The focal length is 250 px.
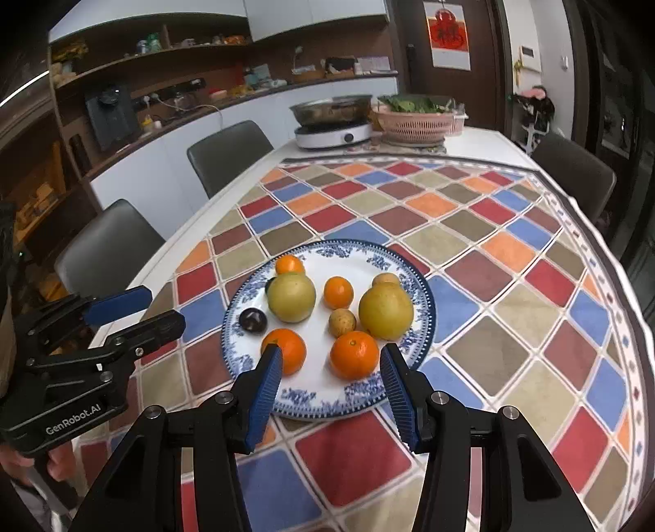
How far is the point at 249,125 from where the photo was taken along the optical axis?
0.842 meters

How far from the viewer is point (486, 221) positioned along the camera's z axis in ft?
1.084

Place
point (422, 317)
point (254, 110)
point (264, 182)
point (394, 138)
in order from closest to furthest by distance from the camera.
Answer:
point (422, 317) → point (264, 182) → point (394, 138) → point (254, 110)

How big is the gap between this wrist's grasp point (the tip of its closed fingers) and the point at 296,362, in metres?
0.085

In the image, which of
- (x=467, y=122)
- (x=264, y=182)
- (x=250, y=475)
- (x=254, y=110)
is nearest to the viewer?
(x=250, y=475)

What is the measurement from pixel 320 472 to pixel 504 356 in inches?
7.47

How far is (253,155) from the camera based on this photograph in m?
0.859

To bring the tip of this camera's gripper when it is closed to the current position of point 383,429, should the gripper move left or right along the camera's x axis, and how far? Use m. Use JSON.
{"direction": "right", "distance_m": 0.039}

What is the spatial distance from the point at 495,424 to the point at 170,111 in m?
1.815

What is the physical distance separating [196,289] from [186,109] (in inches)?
56.98

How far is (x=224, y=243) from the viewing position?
1.311ft

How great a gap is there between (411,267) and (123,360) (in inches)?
10.52

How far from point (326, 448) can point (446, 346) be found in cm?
13.8

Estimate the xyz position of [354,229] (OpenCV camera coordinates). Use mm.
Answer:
(34, -76, 360)

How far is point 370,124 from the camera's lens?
2.175 ft

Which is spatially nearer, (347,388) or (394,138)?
(347,388)

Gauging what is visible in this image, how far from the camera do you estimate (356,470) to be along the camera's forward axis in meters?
0.150

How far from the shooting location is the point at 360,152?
2.067 ft

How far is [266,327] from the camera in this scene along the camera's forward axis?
24.9 centimetres

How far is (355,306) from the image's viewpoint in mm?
258

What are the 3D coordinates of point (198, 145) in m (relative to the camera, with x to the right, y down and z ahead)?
(-0.459, -0.474, 0.690)

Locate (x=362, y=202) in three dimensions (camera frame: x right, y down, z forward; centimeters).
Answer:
(5.3, -13.5, 41.3)

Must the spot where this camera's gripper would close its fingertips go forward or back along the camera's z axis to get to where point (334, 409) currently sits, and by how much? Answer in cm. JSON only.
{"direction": "forward", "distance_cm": 4.8}

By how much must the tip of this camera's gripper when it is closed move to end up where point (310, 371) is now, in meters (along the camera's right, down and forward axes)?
(-0.020, 0.043, 0.085)

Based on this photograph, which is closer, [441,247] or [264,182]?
[441,247]

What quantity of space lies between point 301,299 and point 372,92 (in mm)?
1825

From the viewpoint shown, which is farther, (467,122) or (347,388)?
(467,122)
